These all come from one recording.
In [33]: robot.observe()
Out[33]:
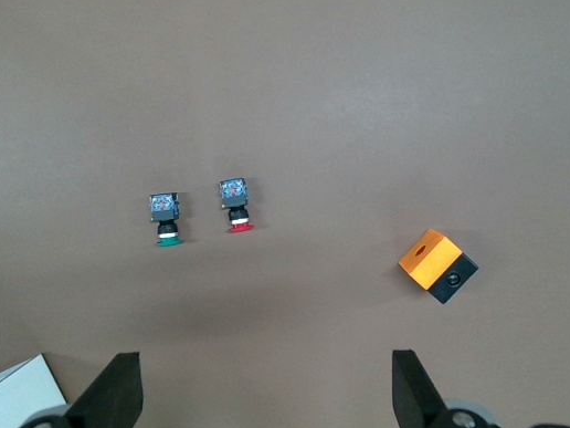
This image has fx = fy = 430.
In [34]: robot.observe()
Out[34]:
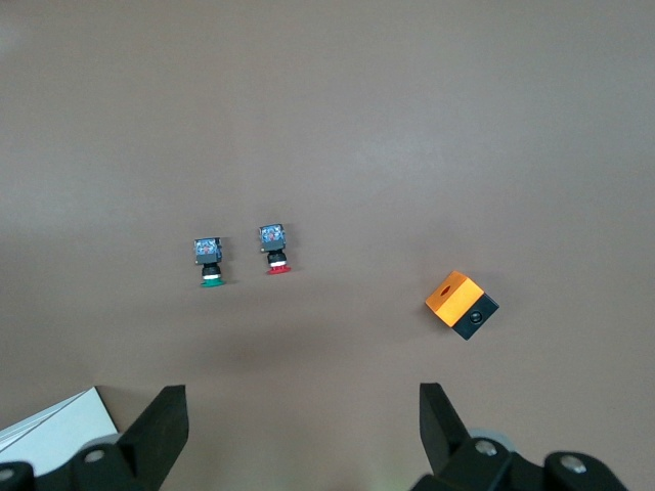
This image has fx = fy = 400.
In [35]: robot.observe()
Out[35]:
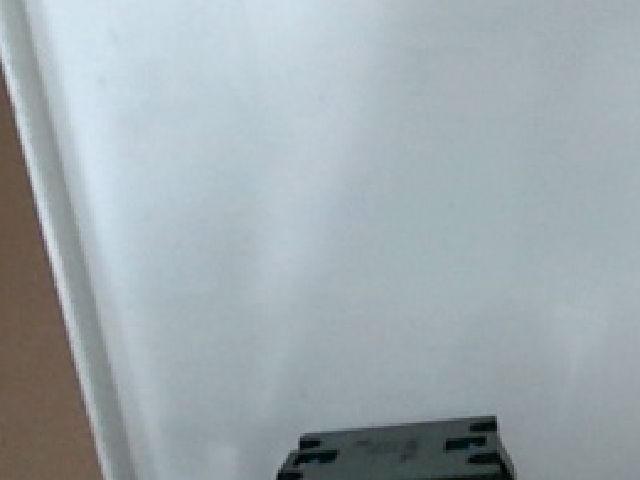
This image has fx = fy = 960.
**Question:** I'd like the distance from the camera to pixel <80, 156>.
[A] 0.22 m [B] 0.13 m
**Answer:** A

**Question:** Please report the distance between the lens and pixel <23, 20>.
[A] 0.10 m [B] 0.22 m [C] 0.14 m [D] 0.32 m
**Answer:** B

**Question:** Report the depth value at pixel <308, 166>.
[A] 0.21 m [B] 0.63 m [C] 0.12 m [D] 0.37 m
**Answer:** A

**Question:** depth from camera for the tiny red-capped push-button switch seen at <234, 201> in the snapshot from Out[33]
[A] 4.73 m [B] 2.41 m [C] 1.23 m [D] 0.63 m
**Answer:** D

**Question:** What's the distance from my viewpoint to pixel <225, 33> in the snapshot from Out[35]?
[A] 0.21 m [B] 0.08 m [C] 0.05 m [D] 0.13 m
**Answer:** A

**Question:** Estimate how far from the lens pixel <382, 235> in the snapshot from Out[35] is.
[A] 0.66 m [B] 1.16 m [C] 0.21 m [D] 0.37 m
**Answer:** C

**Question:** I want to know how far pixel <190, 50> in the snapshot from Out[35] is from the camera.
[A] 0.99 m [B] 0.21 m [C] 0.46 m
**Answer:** B

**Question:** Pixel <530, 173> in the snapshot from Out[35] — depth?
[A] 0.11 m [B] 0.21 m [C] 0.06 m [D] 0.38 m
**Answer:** B

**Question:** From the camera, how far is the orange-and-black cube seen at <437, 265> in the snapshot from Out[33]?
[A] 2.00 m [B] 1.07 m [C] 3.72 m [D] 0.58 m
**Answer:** D

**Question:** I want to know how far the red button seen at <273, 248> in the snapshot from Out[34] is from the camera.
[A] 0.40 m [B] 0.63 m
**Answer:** B

